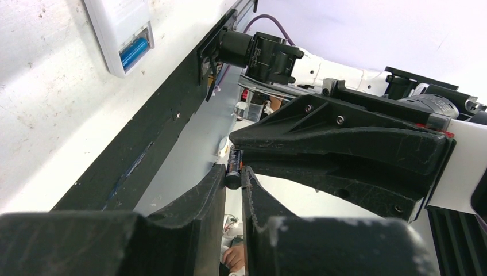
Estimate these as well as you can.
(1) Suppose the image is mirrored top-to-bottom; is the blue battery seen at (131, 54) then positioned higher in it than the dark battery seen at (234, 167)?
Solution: no
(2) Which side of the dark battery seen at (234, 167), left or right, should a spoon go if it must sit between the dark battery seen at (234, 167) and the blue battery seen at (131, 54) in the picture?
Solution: left
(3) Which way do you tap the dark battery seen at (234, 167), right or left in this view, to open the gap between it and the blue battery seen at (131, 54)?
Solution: right
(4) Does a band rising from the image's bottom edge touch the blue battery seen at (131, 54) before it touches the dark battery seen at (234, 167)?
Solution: no
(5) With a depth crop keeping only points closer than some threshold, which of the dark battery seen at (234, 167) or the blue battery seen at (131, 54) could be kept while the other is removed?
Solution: the dark battery
